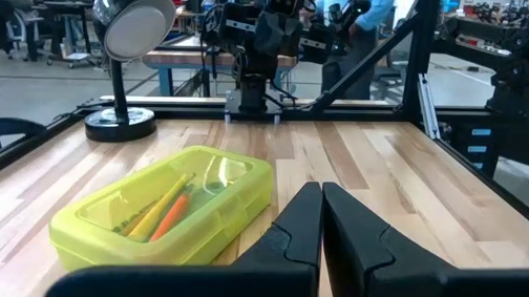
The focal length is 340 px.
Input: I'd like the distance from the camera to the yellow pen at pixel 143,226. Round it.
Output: The depth is 38 cm.
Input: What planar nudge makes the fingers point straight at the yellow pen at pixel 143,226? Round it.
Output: 18 cm to the left and 16 cm down should do it.
